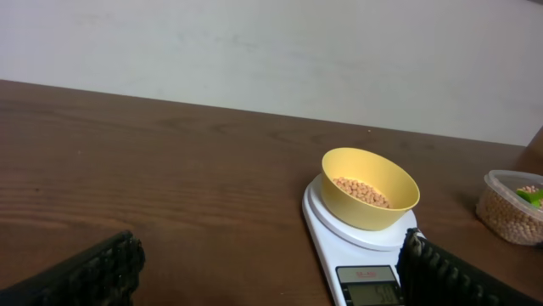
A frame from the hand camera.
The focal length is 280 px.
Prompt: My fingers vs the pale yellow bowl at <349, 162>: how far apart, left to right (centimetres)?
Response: right 10.5 cm

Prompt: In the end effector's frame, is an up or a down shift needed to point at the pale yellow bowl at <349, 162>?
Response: down

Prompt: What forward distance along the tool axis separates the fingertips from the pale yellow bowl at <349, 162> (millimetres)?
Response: roughly 264 mm

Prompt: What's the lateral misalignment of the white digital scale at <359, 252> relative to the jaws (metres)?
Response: right 0.094 m

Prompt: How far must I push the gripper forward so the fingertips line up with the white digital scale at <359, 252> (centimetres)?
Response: roughly 15.1 cm

